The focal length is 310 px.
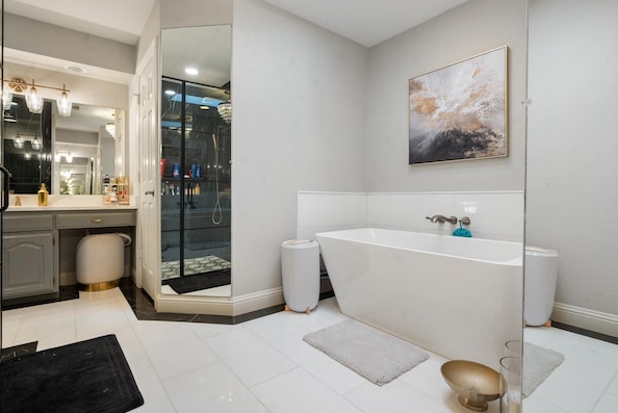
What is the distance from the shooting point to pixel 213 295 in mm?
2583

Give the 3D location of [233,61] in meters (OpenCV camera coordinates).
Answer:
(-0.64, -1.22, 2.53)

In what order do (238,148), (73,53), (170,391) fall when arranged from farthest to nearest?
(73,53)
(238,148)
(170,391)

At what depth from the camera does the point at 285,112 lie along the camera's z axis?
285 cm

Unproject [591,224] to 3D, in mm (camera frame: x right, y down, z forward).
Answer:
(909, 56, 997)

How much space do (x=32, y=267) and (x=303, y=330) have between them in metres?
2.52

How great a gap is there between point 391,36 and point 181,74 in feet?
7.35

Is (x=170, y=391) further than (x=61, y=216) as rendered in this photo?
No

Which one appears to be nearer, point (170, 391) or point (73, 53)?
point (170, 391)

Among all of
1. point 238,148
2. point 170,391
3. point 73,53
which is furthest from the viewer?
point 73,53

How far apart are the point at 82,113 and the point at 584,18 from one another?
4.28 metres

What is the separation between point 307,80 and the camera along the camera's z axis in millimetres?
3008

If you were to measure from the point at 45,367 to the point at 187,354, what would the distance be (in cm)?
78

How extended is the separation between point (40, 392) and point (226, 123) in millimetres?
2114

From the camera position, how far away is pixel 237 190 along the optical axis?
8.48 feet

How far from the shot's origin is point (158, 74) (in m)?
2.65

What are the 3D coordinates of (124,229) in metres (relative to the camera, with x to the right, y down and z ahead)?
(-2.21, 0.27, 3.61)

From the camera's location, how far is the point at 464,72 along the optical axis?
107 inches

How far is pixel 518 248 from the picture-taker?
2232mm

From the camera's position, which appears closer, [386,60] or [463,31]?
[463,31]

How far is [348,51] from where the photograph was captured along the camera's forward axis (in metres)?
3.38

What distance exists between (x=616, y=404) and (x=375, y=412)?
2.85ft

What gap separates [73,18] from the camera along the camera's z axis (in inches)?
112
